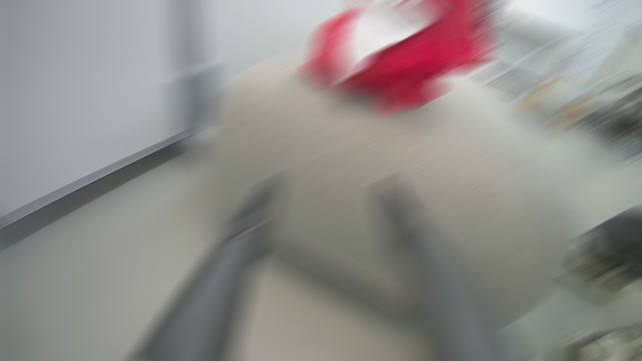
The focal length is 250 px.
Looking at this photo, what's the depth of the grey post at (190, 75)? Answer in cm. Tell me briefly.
Estimated at 57.1 centimetres.
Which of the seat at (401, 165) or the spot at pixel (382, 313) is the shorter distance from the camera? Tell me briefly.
The seat at (401, 165), I think.
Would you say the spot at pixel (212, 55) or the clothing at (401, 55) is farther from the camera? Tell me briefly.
The spot at pixel (212, 55), I'd say.
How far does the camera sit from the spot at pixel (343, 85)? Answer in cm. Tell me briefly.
Its depth is about 33.8 centimetres.
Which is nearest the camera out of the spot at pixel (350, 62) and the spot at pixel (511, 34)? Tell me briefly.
The spot at pixel (350, 62) is the nearer one.
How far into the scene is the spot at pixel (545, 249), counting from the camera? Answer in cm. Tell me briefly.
The depth is 27.3 centimetres.
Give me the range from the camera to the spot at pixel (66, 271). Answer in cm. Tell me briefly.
Its depth is about 38.2 centimetres.
